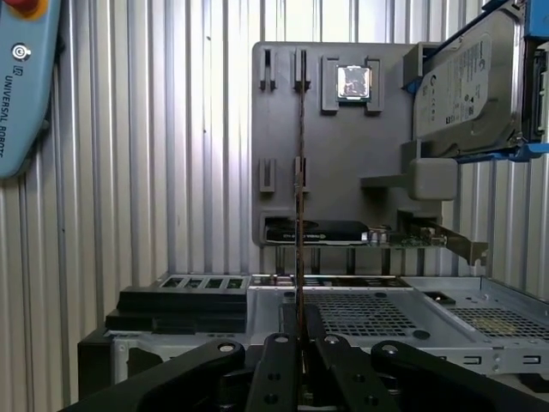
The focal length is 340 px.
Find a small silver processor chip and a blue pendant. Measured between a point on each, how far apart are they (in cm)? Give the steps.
Small silver processor chip: at (353, 83), depth: about 34.5 cm
Blue pendant: at (21, 78), depth: about 32.2 cm
Difference across the image: about 32.4 cm
Depth difference = 34.5 - 32.2 = 2.3 cm
Straight-line distance = sqrt(difference across the image^2 + depth difference^2) = sqrt(32.4^2 + 2.3^2) = 32.5 cm
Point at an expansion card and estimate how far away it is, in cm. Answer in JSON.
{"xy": [344, 234], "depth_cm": 29.4}
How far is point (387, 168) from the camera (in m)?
0.362
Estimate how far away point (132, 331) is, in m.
0.216
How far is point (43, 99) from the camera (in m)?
0.327
